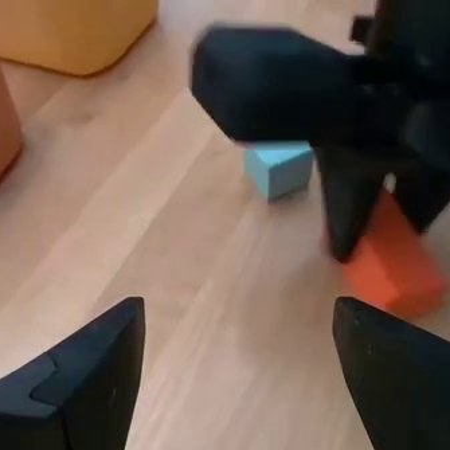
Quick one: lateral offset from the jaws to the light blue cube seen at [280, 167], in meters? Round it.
0.04 m to the right
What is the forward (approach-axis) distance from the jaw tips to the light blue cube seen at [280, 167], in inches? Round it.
6 in
